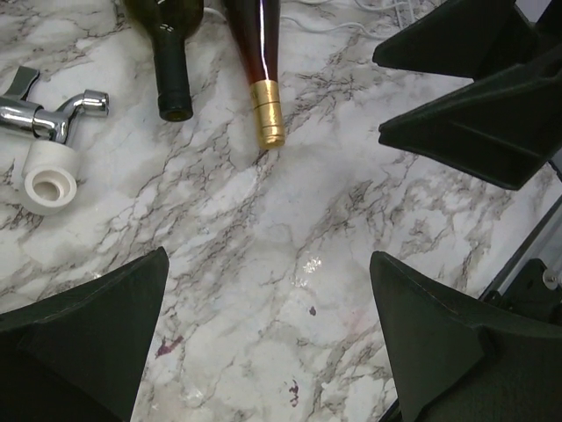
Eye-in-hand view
Listing them right to left as the camera sees them, which should I name first, the white cap at (51,167) or the dark green bottle at (170,21)?
Answer: the dark green bottle
Sorting the dark green bottle at (170,21) and the white cap at (51,167) by pixel x in descending order, which comes first, the dark green bottle at (170,21) or the white cap at (51,167)?
Answer: the dark green bottle
